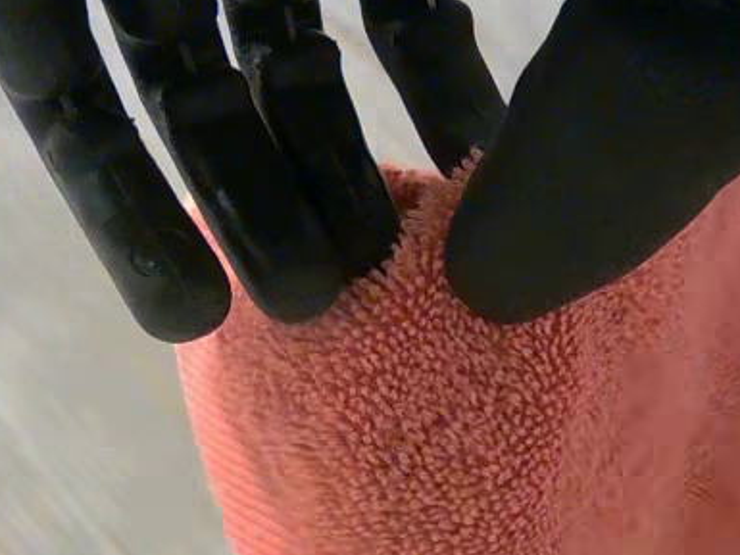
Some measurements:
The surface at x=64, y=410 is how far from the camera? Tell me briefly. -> Somewhere near 60 centimeters.
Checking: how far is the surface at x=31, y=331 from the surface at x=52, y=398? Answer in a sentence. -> My estimate is 6 centimeters.
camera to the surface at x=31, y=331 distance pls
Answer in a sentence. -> I'd estimate 61 centimeters.
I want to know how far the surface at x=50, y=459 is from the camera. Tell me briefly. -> Approximately 59 centimeters.
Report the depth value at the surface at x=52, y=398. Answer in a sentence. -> It's about 60 centimeters away.
